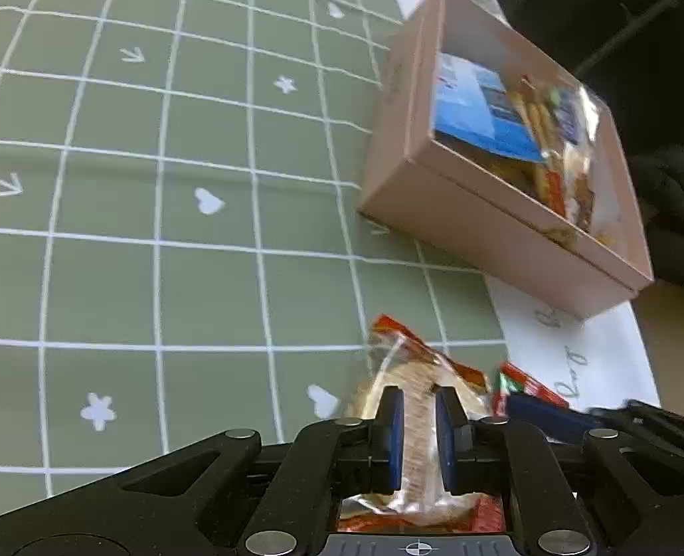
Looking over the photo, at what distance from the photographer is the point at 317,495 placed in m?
0.073

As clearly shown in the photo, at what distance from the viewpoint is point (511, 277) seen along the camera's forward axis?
0.306 metres

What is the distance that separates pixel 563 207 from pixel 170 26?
28.1cm

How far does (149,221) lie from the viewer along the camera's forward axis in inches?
8.49

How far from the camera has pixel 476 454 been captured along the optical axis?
9.5cm

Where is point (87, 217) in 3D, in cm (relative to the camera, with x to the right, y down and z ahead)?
(-11.5, -2.6, 20.1)

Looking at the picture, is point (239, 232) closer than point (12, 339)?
No

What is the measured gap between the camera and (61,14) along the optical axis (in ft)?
0.761

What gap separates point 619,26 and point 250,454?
8.112 ft

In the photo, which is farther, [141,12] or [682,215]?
[682,215]

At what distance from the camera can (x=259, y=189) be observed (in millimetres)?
252

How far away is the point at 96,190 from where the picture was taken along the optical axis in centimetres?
20.8

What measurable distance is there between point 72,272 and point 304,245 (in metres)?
0.115

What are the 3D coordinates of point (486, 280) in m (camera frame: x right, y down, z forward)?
(0.091, 0.002, 0.305)

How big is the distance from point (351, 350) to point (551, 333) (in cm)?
15.8

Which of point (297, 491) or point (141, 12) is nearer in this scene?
point (297, 491)

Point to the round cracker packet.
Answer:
[415, 430]

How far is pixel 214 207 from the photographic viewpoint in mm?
235

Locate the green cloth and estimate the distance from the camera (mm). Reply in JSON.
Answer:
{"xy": [82, 186], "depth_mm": 205}
